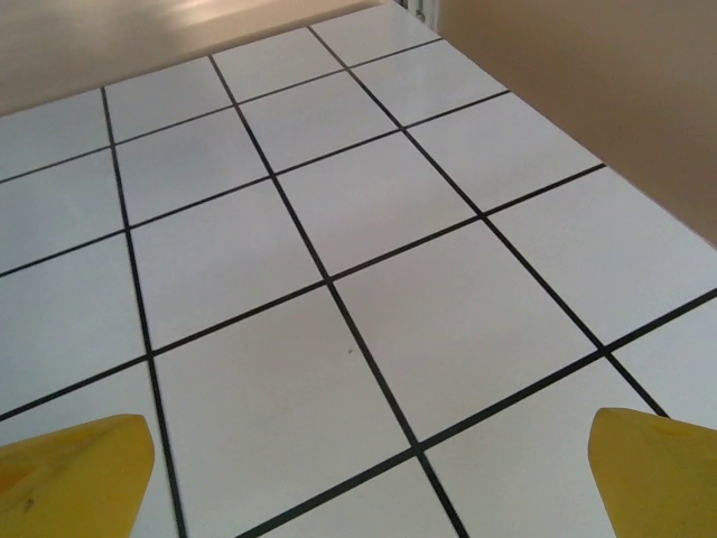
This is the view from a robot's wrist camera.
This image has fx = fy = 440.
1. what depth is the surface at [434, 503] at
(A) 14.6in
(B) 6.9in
(B)
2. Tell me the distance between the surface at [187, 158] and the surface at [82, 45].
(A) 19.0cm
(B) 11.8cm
(A)
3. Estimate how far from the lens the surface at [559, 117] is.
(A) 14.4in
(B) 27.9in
(A)
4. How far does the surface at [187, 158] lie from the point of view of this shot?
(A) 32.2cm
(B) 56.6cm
(A)
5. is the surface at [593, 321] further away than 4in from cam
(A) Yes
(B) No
(A)
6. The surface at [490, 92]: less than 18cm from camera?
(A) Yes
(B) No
(B)
